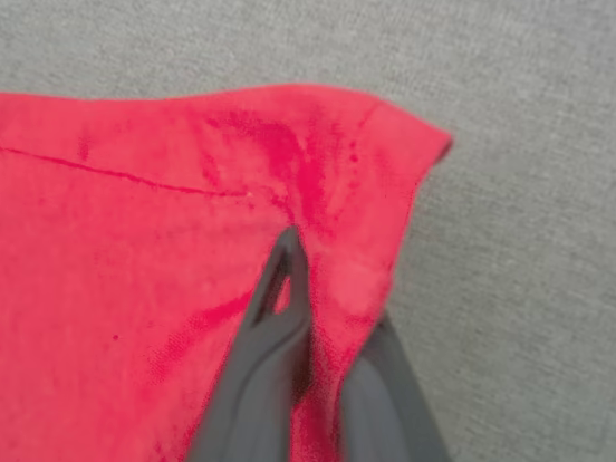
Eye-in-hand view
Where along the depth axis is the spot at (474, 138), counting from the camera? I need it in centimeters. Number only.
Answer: 19.4
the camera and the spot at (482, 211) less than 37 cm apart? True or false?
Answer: True
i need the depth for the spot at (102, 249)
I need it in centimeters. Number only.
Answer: 17.1
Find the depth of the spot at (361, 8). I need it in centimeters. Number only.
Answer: 21.4
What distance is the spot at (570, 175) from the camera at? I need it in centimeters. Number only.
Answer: 18.7
